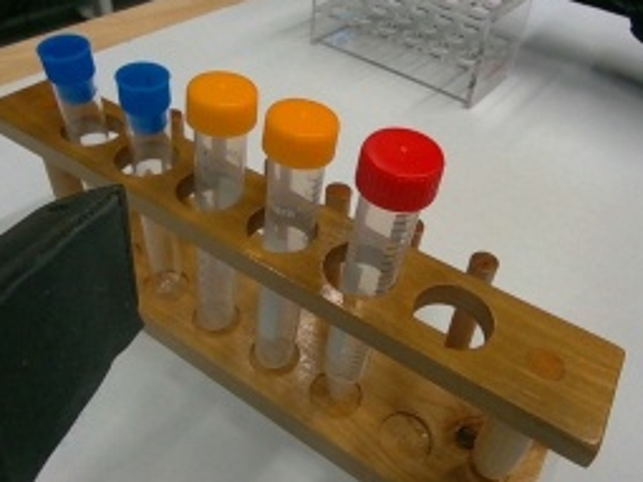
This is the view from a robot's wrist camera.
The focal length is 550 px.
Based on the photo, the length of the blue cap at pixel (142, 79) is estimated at one inch.
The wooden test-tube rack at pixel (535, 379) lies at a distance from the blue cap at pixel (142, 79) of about six inches.
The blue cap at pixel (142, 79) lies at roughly seven inches from the camera.
